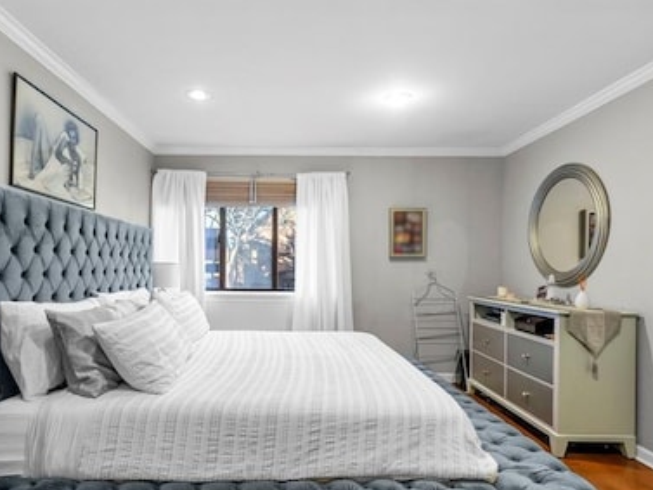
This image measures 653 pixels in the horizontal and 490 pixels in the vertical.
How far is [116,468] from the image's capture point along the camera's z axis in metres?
1.71

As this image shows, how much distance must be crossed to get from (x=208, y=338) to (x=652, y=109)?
126 inches

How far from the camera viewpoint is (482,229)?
530 cm

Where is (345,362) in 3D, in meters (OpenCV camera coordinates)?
(0.09, 0.64, 2.65)

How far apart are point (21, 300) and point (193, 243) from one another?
279cm

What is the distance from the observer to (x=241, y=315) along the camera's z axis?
16.6 feet

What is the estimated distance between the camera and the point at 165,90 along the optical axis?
11.1 ft

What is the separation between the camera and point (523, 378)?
149 inches

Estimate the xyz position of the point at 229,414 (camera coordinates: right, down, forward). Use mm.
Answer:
(-368, 638, 1801)

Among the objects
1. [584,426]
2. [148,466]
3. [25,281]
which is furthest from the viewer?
[584,426]

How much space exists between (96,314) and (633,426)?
335 cm

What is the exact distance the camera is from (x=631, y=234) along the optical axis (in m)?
3.46

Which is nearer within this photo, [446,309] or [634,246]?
[634,246]

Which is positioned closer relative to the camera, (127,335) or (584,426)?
(127,335)

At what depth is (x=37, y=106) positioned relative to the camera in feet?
8.47

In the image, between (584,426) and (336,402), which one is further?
(584,426)

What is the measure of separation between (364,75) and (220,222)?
252 centimetres

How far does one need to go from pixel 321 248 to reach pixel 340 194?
57 centimetres

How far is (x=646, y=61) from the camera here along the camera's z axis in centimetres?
317

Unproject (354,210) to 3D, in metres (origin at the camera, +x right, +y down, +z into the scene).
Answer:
(0.26, -0.35, 5.16)

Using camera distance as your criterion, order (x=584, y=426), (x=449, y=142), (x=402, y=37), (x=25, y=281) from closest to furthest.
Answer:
(x=25, y=281), (x=402, y=37), (x=584, y=426), (x=449, y=142)

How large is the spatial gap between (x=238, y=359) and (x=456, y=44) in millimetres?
2104

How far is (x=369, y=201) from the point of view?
5181 millimetres
